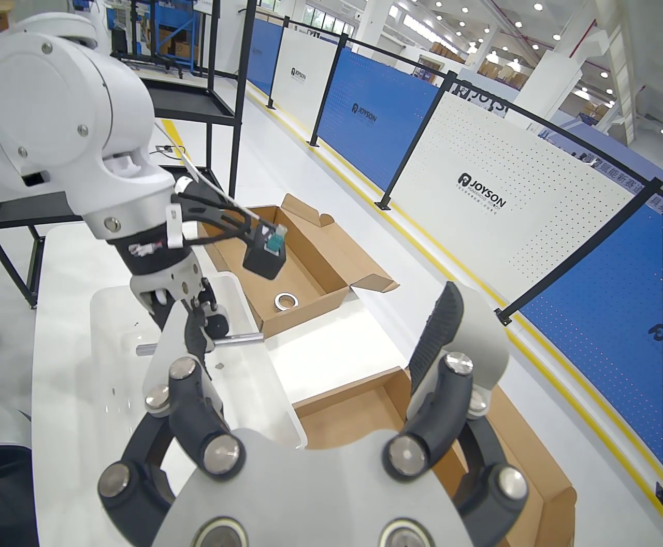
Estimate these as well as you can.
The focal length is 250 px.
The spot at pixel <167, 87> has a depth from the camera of 0.82 m.
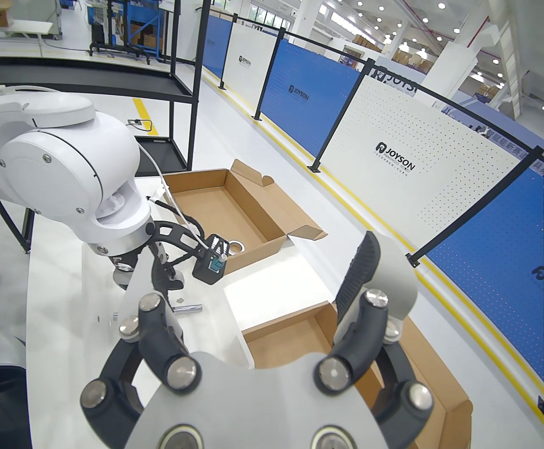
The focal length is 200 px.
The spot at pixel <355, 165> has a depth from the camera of 1.87 m.
